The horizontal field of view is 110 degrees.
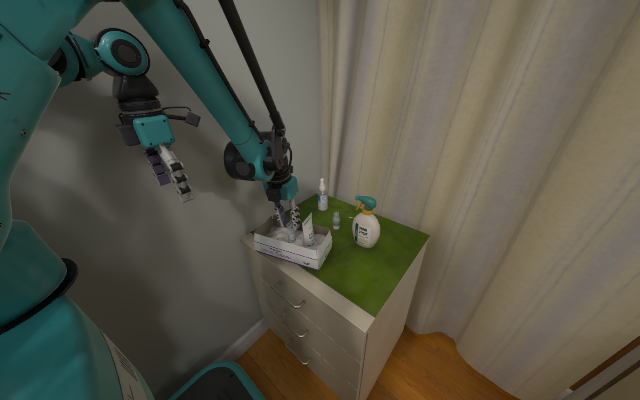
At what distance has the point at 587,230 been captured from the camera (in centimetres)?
53.0

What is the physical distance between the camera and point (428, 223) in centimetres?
79.8

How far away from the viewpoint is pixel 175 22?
0.720ft

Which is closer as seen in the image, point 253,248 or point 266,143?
point 266,143

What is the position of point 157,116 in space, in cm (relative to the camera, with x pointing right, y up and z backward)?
(-29.0, 14.9, -40.1)

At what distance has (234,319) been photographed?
36.92 inches

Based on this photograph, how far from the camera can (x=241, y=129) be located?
0.353m

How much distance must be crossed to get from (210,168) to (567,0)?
87.5cm

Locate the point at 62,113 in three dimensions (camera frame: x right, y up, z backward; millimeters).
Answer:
(-479, 161, -418)

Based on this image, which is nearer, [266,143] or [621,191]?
[266,143]

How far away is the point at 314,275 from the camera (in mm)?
652

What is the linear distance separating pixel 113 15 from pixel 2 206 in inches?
20.35

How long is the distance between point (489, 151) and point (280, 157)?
0.542m

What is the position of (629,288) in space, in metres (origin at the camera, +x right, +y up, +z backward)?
(0.723, -0.207, -0.524)

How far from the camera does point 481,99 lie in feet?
1.874

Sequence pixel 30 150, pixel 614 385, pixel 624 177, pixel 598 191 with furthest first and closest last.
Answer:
1. pixel 614 385
2. pixel 598 191
3. pixel 624 177
4. pixel 30 150

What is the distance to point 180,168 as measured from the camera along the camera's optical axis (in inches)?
16.48

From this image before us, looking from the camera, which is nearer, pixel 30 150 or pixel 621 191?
pixel 30 150

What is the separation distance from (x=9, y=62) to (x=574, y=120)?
2.726ft

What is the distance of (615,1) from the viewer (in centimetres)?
42.0

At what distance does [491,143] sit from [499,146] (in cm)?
2.2

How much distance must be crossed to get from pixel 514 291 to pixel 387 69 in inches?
30.86

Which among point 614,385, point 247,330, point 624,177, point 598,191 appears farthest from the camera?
point 247,330
